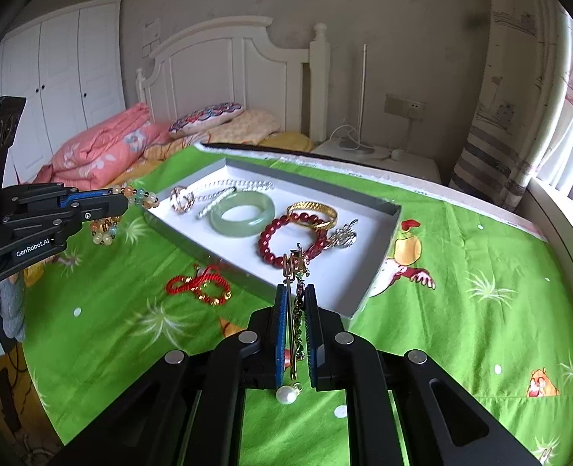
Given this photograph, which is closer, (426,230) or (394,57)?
(426,230)

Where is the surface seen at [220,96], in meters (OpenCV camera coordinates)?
(-0.388, -0.783, 1.148)

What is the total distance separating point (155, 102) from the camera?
1395mm

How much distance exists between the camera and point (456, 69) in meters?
0.59

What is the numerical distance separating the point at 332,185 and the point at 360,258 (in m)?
0.11

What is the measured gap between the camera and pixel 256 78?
39.39 inches

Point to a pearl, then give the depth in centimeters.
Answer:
(286, 394), 12.6 centimeters

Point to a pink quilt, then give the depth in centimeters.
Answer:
[102,150], 77.9 centimeters

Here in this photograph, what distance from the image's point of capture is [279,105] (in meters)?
1.04

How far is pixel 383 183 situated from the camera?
0.36 meters

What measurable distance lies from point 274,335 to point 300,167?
362mm

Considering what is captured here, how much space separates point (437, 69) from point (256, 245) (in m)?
1.01

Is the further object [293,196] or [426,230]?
[293,196]

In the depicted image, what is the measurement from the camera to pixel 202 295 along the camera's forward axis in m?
0.20

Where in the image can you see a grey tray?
(373, 269)

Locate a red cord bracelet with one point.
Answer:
[199, 286]

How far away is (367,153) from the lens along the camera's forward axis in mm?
865

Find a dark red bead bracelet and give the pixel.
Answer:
[266, 251]

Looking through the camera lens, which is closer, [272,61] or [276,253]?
[276,253]

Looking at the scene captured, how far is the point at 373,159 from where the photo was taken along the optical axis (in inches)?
32.36

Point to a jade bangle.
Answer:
[223, 223]

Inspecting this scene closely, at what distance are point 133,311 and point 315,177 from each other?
32.5 centimetres

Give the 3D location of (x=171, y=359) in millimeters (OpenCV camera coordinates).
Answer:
(-39, 42, 64)
